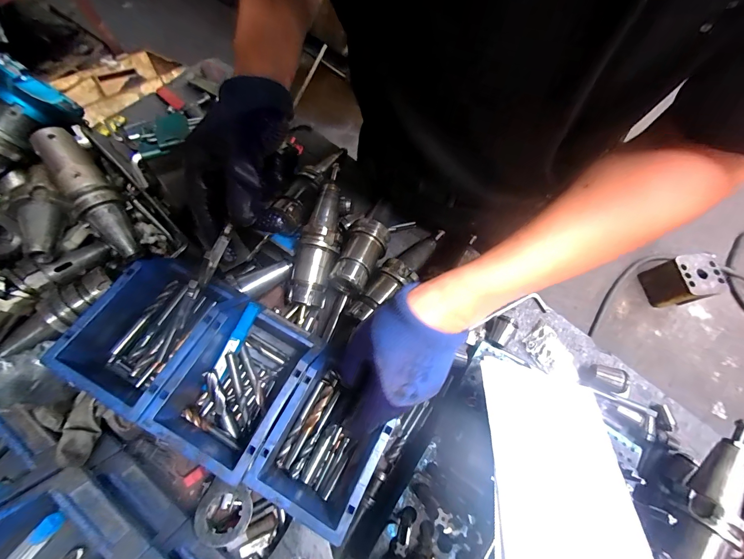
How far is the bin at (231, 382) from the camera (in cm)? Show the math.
Edges: (276, 313), (186, 457)
Real span ~ 17.8 cm
Apparent span = sqrt((276 - 186)**2 + (457 - 313)**2) = 170 px
Focal length ~ 320 px
Distance from the camera = focal length * real span / apparent span = 320 * 17.8 / 170 = 33.5 cm
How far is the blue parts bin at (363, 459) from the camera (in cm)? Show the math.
Edges: (325, 350), (247, 486)
Real span ~ 16.7 cm
Apparent span = sqrt((325 - 247)**2 + (486 - 350)**2) = 157 px
Distance from the camera = focal length * real span / apparent span = 320 * 16.7 / 157 = 34.0 cm
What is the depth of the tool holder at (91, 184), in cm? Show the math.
Edges: (43, 128), (134, 256)
Real span ~ 19.7 cm
Apparent span = sqrt((134 - 43)**2 + (256 - 128)**2) = 157 px
Distance from the camera = focal length * real span / apparent span = 320 * 19.7 / 157 = 40.2 cm
